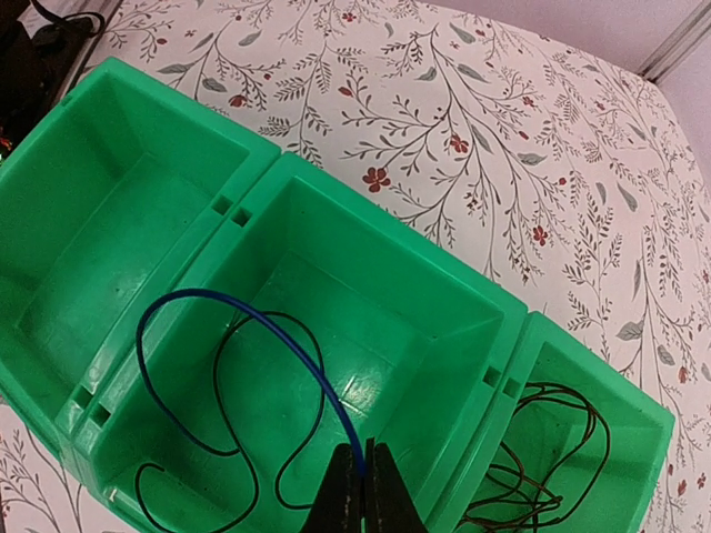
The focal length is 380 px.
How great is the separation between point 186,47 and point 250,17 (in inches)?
2.58

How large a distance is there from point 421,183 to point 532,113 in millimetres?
149

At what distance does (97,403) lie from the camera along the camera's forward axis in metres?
0.10

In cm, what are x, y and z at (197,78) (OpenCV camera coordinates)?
(-12.2, -14.1, 24.8)

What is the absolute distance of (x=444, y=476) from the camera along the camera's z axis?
11.7 centimetres

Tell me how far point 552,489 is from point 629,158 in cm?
32.3

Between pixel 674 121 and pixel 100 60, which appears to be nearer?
pixel 100 60

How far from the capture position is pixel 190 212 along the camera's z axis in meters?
0.21

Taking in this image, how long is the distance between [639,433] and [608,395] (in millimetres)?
43

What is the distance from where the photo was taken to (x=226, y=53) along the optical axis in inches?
10.23

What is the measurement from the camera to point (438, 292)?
159mm

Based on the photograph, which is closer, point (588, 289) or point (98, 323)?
point (98, 323)

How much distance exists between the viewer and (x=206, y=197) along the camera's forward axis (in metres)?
0.21

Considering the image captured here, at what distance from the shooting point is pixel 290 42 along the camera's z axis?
0.27 metres

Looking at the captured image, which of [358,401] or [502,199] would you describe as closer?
[358,401]

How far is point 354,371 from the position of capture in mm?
198

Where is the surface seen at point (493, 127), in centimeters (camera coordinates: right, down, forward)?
(11.1, -11.1, 28.1)
